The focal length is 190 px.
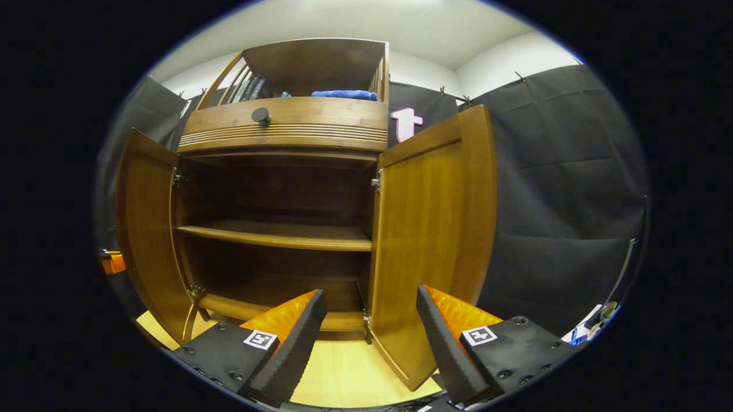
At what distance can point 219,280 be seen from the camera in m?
0.51

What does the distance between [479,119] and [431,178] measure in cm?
10.4

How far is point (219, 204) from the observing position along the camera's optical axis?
1.837ft

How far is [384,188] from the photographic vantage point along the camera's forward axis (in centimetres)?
38.4

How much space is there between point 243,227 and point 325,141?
387mm

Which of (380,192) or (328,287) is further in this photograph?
(328,287)

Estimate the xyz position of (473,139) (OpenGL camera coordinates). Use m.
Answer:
(0.103, 0.073, -0.150)

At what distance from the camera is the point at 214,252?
1.677ft

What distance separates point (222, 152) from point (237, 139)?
59mm

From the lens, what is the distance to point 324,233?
1.814ft

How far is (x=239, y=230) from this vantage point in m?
0.45

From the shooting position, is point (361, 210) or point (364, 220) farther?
point (361, 210)

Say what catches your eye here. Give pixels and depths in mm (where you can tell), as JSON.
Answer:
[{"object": "pale table", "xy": [343, 370]}, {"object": "shoe cabinet", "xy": [283, 127], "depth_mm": 350}, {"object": "blue cloth", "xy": [343, 94], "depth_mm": 410}, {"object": "dark round knob", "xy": [260, 115], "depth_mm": 298}]

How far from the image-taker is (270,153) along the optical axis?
14.47 inches

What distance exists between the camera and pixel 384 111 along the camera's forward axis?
1.333ft

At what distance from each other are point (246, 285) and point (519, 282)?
4.023 ft

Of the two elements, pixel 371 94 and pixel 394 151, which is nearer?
pixel 394 151

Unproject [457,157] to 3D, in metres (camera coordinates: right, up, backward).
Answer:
(0.095, 0.059, -0.176)
